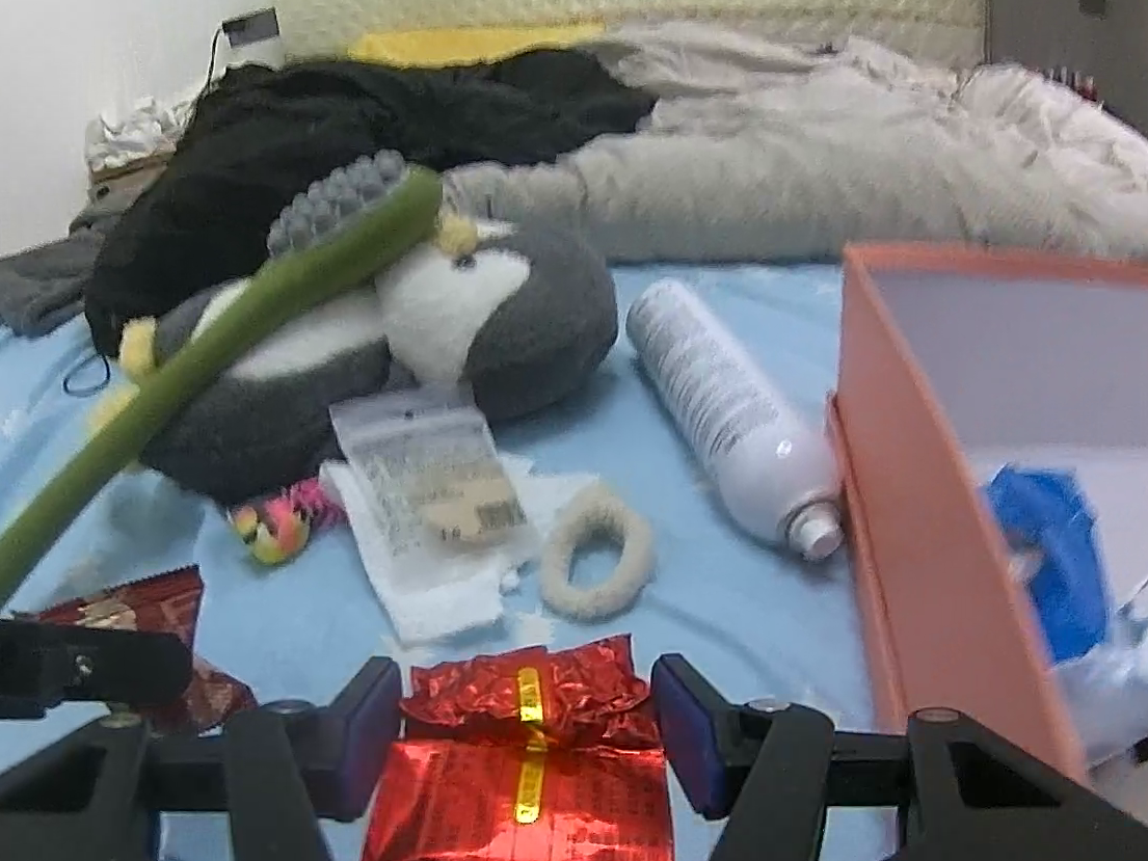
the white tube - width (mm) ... 50
